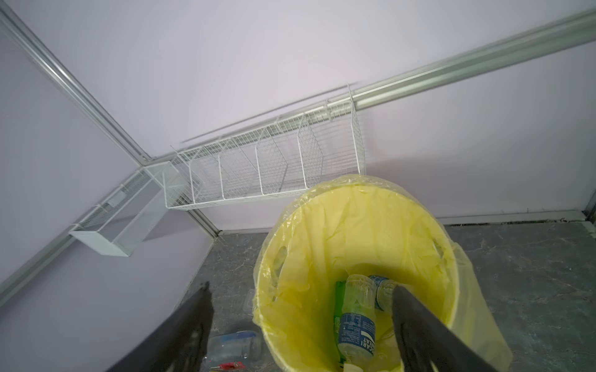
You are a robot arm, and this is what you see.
> How far is point (313, 198) from where the picture was taken, in inches? Answer in JSON.
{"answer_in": 15}
> i need the depth for point (113, 346)
(in inches) Answer in JSON.
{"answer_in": 24}
> What's the camera depth reading for point (87, 227), in inches? Answer in JSON.
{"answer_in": 22}
> Tell me the distance between the camera and point (234, 125). (in inches) Answer in JSON.
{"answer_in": 23}
> In the actual world, point (422, 345) is how far from point (241, 156), in inches? Answer in JSON.
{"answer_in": 24}
> Depth difference? point (333, 288) vs. point (422, 345). (in inches) Answer in JSON.
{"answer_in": 16}
> Under 40 inches from the camera, point (241, 156)? Answer in JSON.
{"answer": true}
> Between point (234, 125) and point (333, 288), what's the distance, in inches? Answer in JSON.
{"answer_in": 18}
